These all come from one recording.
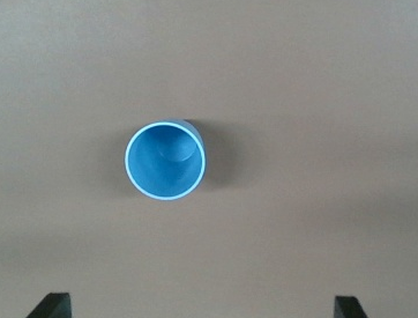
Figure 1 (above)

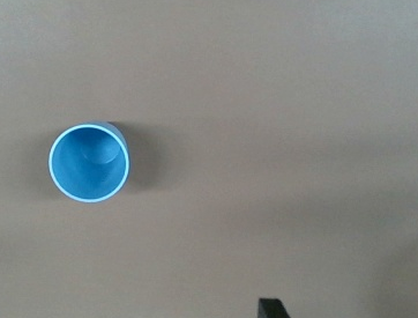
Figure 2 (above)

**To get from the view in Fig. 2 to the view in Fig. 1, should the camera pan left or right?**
left

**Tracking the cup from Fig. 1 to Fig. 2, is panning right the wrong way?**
yes

